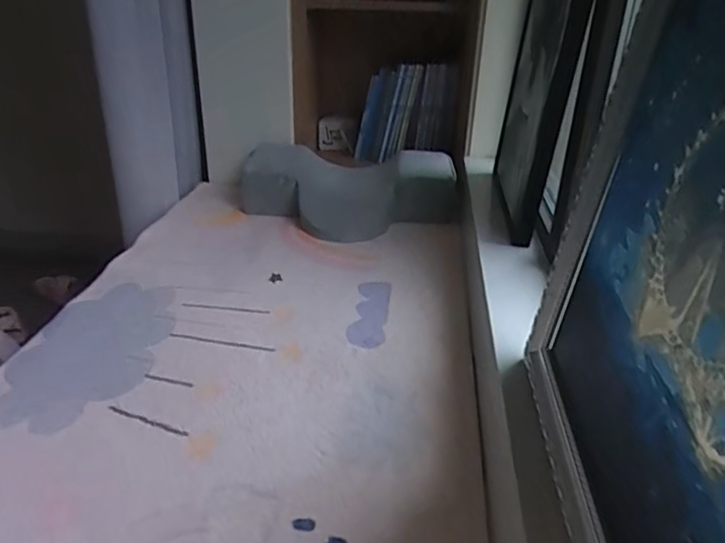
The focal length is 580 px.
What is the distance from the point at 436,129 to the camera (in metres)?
1.64

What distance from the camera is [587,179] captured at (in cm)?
59.2

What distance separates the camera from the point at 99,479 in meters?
0.70

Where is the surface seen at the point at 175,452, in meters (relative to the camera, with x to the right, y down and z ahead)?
(-0.237, 0.230, 0.739)

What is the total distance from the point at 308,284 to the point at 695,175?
820mm

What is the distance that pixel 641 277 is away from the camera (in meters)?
0.46

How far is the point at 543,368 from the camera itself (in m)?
0.65

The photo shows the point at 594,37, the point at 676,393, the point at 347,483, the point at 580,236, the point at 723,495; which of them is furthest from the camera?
the point at 594,37

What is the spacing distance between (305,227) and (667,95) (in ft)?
3.32

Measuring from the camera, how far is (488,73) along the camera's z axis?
1.43 metres

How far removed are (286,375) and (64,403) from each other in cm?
30.6

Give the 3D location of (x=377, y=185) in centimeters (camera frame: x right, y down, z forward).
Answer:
(3.7, -21.3, 144.0)

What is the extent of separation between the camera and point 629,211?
500mm

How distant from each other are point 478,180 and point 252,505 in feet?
3.43

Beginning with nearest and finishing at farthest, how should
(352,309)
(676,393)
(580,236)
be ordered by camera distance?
1. (676,393)
2. (580,236)
3. (352,309)

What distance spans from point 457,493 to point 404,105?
122.3cm

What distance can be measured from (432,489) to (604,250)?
0.34 meters

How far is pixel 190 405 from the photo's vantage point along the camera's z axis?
81.6 cm

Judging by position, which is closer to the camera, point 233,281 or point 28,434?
point 28,434

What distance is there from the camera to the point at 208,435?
0.76 m

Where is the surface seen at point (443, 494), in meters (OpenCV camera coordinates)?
(0.094, 0.259, 0.677)

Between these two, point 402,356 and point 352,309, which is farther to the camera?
point 352,309

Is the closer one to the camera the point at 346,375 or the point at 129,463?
the point at 129,463
